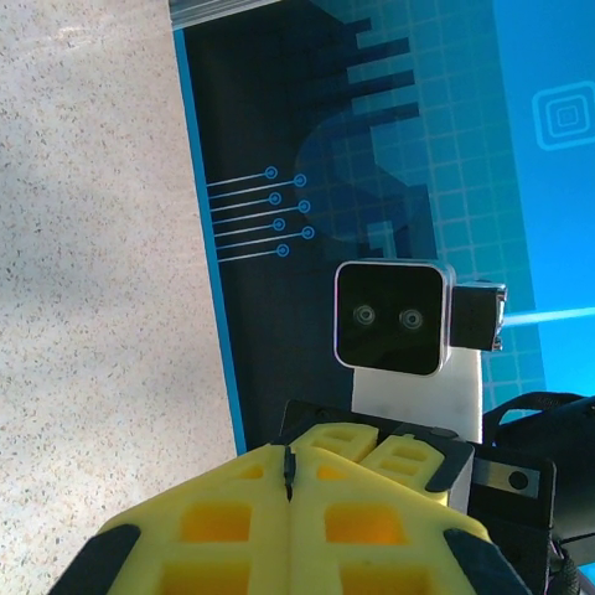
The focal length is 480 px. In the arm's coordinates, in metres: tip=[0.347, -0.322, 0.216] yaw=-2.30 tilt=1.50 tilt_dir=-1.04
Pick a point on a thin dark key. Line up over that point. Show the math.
Thin dark key: pixel (286, 469)
Spot straight below the gripper: left of the image
Error right in the image ≈ -0.014 m, after correcting for the viewing angle (in raw pixels, the point is right of the landing spot)
Error up in the image ≈ -0.006 m
Image right, in the arm's axes = (cos(yaw), sin(yaw)) = (cos(-2.30), sin(-2.30)) = (-0.666, -0.746)
Image up, in the arm's axes = (-sin(yaw), cos(yaw)) = (0.746, -0.666)
Move = error right · image right + error up · image up = -0.014 · (-0.666, -0.746) + (-0.006) · (0.746, -0.666) = (0.005, 0.014) m
Goal = tip + move = (0.347, -0.322) + (0.005, 0.014) = (0.352, -0.308) m
Distance to move = √(0.005² + 0.014²) = 0.015 m
Lined up already (within 0.02 m)? 0.015 < 0.02, so yes
